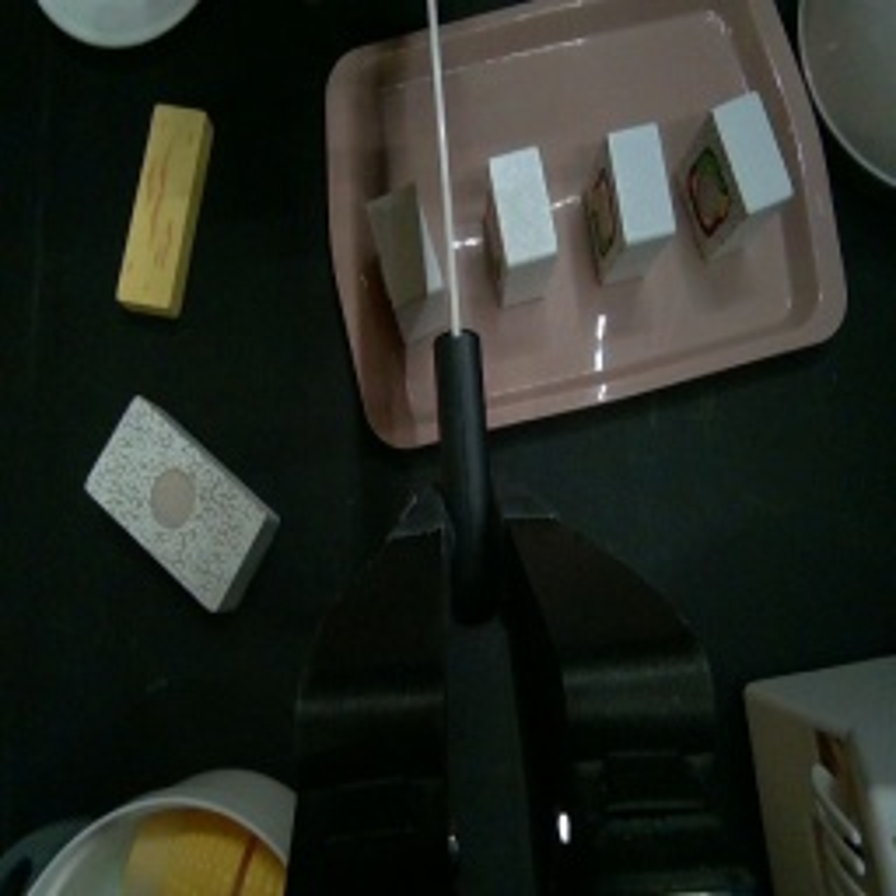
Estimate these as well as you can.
The span of the yellow bar at (162,204) from edge to edge is 0.03 metres.
The distance between the lens and the pink tray at (593,334) is 0.25 metres.
From where the picture was taken, the yellow bar at (162,204) is about 0.25 metres away.
